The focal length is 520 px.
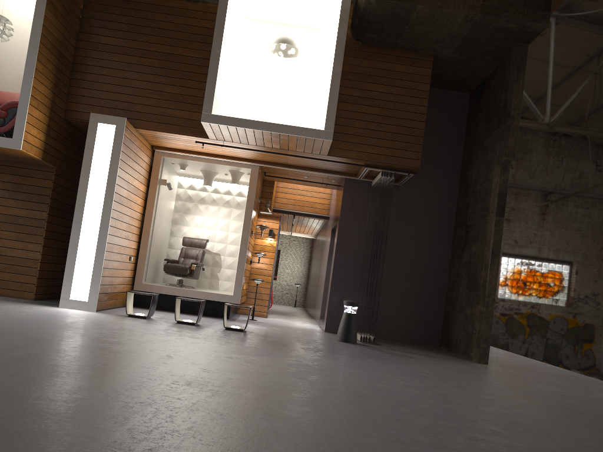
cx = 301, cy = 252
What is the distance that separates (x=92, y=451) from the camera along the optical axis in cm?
230

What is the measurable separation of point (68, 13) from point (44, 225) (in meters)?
3.42

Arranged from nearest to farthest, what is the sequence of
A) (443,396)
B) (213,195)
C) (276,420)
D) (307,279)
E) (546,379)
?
(276,420), (443,396), (546,379), (213,195), (307,279)

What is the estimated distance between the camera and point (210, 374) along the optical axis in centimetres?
438

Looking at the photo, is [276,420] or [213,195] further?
[213,195]

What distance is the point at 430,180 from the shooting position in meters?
10.3

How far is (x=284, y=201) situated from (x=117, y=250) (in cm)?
534

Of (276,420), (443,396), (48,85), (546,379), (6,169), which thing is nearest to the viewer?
(276,420)

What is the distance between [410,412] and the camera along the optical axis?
3949mm

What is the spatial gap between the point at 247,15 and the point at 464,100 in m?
4.54

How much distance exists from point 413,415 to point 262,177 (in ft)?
27.0

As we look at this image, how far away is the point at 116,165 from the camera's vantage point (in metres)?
8.19

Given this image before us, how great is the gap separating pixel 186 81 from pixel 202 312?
3900 millimetres

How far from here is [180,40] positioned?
8839 millimetres

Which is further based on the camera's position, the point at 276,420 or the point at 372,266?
the point at 372,266

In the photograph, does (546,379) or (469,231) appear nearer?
(546,379)

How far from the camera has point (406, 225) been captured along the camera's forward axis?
33.5 feet

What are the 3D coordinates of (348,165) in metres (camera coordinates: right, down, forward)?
(0.84, -1.55, 9.33)

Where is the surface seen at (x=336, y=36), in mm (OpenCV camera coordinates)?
(545, -3359, 8112)

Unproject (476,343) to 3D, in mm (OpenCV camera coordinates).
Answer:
(2788, 1454, 8299)

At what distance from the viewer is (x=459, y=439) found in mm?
3347

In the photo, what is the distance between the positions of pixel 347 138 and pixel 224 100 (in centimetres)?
219

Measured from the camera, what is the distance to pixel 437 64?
9344mm
